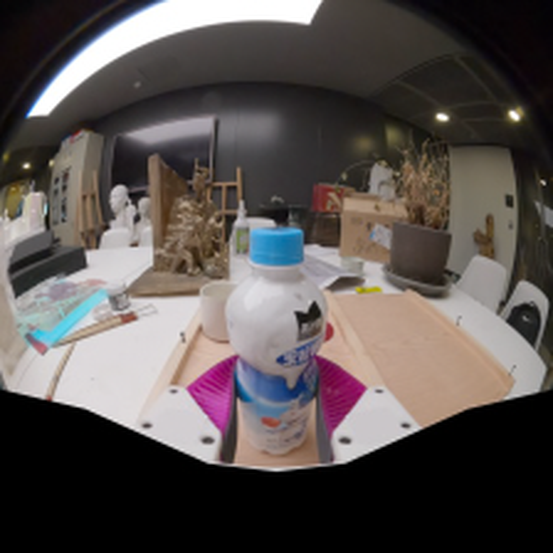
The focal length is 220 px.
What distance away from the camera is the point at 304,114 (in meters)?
2.141

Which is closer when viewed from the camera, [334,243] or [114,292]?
[114,292]

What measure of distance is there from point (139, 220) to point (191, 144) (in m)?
1.093

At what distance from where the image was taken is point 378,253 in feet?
2.928

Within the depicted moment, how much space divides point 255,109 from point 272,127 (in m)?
0.344

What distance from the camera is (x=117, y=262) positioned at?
78.6 cm

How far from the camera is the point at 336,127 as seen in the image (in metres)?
2.222

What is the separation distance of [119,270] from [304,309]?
33.94 inches

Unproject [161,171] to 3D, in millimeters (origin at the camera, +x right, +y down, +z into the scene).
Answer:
(-363, -324, 544)

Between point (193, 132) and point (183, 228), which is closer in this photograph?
point (183, 228)

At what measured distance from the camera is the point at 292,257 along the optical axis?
0.326 ft

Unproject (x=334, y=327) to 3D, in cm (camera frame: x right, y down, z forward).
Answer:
(11.0, 10.1, 40.2)

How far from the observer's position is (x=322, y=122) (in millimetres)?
2188

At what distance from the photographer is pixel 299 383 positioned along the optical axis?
0.113 meters

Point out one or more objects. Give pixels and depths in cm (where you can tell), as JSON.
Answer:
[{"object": "white table", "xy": [112, 366], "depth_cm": 23.8}, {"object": "water bottle", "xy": [275, 336]}]

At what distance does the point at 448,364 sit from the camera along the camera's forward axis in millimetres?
260

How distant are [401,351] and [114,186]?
3261 millimetres

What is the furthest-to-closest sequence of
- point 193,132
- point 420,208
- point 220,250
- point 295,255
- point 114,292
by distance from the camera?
point 193,132, point 220,250, point 420,208, point 114,292, point 295,255
